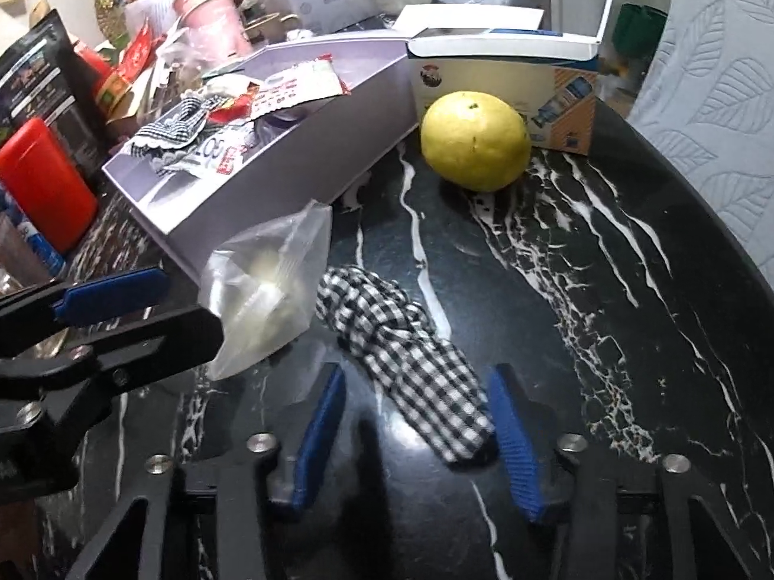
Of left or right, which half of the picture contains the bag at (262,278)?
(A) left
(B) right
(A) left

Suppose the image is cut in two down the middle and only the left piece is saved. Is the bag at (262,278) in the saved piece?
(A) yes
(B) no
(A) yes

